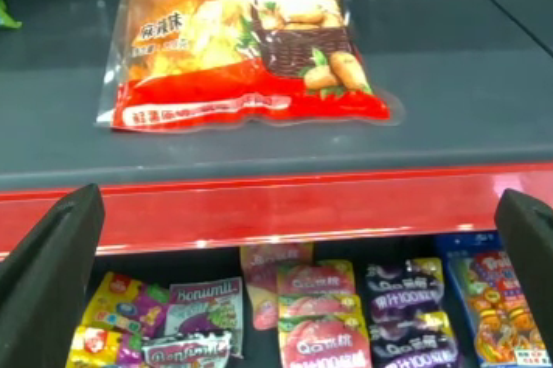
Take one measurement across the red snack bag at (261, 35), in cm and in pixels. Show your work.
Actual size: about 15.0 cm
Opposite edges: (115, 35), (348, 35)
Apparent size = 348 - 115 = 233 px
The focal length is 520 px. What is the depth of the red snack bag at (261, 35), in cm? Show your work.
Distance from the camera = focal length * actual size / apparent size = 520 * 15.0 / 233 = 33.5 cm
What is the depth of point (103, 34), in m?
0.43
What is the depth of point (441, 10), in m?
0.47
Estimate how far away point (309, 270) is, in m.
0.76
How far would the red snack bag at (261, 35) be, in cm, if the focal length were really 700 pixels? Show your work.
Distance from the camera = focal length * actual size / apparent size = 700 * 15.0 / 233 = 45.1 cm
